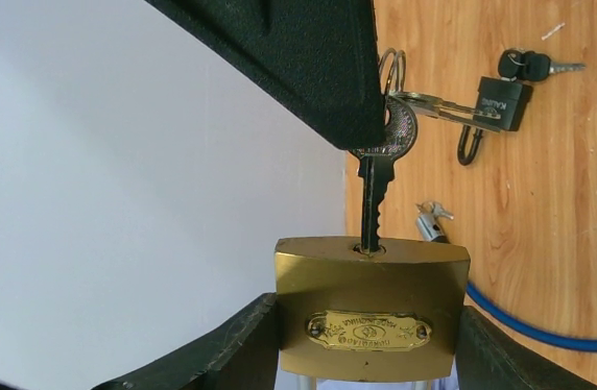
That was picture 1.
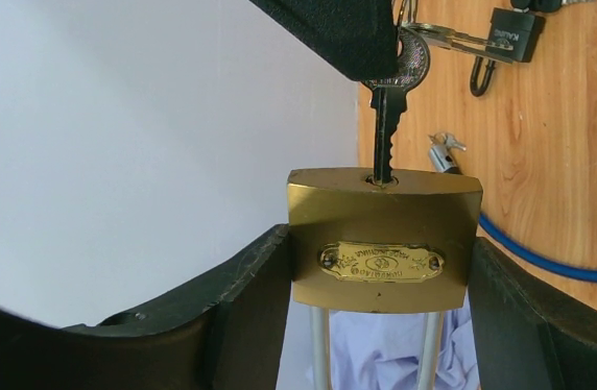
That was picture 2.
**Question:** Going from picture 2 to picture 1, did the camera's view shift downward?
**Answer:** No

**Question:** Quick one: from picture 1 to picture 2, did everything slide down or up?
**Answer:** Up

